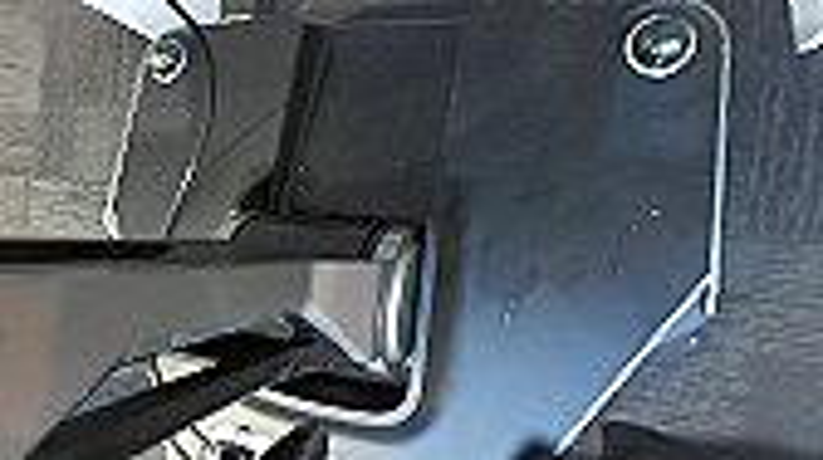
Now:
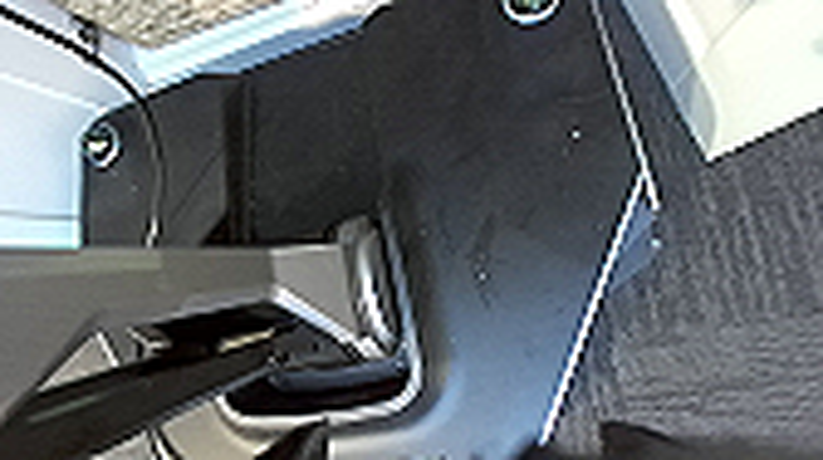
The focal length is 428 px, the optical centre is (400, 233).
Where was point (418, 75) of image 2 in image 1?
[508, 93]
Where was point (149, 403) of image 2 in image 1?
[163, 426]
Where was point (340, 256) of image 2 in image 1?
[376, 274]
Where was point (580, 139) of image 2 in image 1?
[657, 219]
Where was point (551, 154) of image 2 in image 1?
[619, 223]
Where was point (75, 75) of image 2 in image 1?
out of view
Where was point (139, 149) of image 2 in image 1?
[202, 76]
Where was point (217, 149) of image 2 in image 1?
[280, 103]
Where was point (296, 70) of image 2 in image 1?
[382, 40]
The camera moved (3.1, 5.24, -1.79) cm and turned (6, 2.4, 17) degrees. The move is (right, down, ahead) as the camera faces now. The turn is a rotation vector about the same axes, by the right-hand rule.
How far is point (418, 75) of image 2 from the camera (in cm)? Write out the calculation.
Match in image 1: (508, 93)
Lens distortion: small
Corrected for the turn = (508, 93) rotated by (-6, -2.4, -17) degrees = (449, 120)
Disparity in y = 120 - 75 = 45 px
Pixels from centre = 120 - 233 = -113 px
Depth = (focal length * move down - pixels from centre * move ahead) / disparity = (428 * 5.24 - (-113) * (-1.79)) / 45 = (2242.72 - 202.27) / 45 = 2040.45 / 45 = 45.3 cm
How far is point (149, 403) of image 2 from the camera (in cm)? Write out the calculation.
Match in image 1: (163, 426)
Lens distortion: small
Corrected for the turn = (163, 426) rotated by (-6, -2.4, -17) degrees = (203, 558)
Disparity in y = 558 - 403 = 155 px
Pixels from centre = 558 - 233 = 325 px
Depth = (focal length * move down - pixels from centre * move ahead) / disparity = (428 * 5.24 - 325 * (-1.79)) / 155 = (2242.72 - (-581.75)) / 155 = 2824.47 / 155 = 18.2 cm
